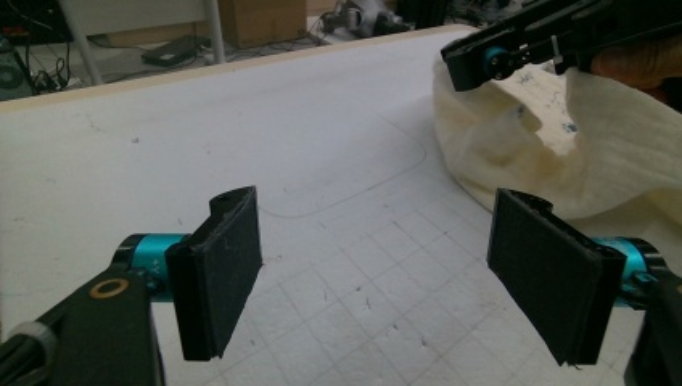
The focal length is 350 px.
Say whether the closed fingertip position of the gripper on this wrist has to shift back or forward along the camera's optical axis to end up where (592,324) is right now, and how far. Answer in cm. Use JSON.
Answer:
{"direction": "back", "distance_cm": 4.7}

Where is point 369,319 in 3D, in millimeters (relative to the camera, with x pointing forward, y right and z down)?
(164, 13, 59)

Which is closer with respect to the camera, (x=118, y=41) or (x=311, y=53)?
(x=311, y=53)

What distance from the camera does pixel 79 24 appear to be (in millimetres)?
1385

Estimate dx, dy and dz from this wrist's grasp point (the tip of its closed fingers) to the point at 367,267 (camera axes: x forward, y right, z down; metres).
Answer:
(0.073, 0.004, 0.032)

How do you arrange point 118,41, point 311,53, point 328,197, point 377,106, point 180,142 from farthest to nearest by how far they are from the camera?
point 118,41 → point 311,53 → point 377,106 → point 180,142 → point 328,197

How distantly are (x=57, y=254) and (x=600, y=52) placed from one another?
0.30 m

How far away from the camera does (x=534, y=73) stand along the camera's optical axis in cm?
43.0

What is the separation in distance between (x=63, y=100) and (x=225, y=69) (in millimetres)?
150

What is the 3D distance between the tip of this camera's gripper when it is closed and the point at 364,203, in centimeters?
11.2

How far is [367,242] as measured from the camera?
0.658ft

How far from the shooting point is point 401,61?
0.43m

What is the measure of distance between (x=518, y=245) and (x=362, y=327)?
0.306 ft

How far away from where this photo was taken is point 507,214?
95 mm

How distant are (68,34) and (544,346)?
2.38m

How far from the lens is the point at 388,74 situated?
1.285 ft

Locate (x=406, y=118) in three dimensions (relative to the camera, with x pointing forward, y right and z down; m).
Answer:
(0.317, 0.059, -0.068)

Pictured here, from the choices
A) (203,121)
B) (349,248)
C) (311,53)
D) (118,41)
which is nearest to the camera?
(349,248)

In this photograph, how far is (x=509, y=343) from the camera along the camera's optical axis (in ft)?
0.52

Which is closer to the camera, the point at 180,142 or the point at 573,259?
the point at 573,259

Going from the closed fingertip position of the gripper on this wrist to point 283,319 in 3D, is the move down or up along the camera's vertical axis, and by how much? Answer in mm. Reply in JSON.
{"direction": "down", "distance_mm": 51}

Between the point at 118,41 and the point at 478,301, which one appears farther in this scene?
the point at 118,41

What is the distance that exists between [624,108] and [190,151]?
267 millimetres

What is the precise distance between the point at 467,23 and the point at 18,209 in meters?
3.53

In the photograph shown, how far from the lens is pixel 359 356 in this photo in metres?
0.15

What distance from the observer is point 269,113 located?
308 millimetres

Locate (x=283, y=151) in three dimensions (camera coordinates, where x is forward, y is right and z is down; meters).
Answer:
(0.263, -0.043, -0.031)
